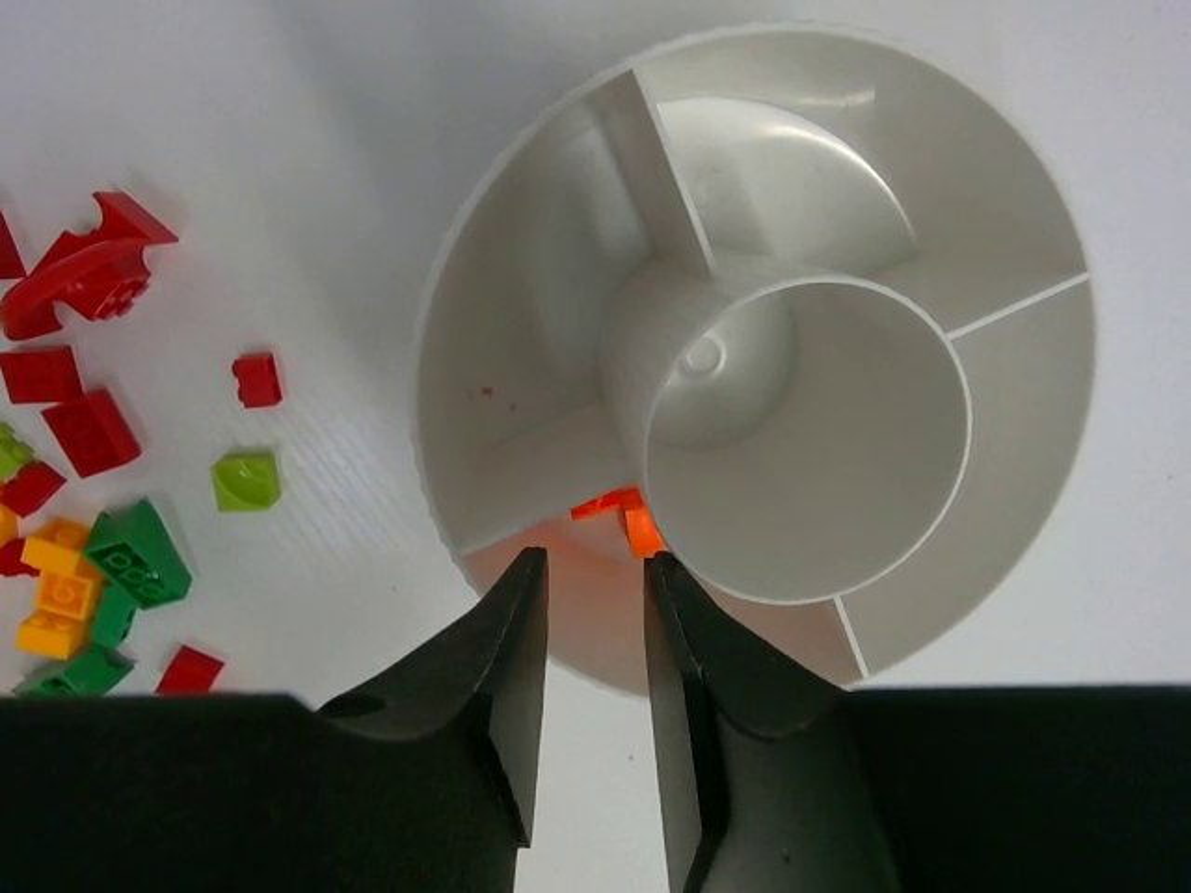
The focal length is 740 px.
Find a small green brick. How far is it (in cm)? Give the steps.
Pixel: (246, 479)
Opposite edges: (244, 452), (247, 509)
Apparent span = sqrt((247 - 244)^2 + (509 - 452)^2) = 57 px
True span: about 1.9 cm
Distance from the camera = focal length * true span / apparent span = 740 * 1.9 / 57 = 24.7 cm
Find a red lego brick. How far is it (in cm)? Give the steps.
Pixel: (88, 426)
Opposite edges: (74, 401), (112, 467)
Apparent span = sqrt((112 - 74)^2 + (467 - 401)^2) = 76 px
True span: about 2.3 cm
Distance from the camera = focal length * true span / apparent span = 740 * 2.3 / 76 = 22.4 cm
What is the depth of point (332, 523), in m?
0.252
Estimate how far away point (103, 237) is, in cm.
20.3
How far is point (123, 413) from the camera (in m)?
0.233
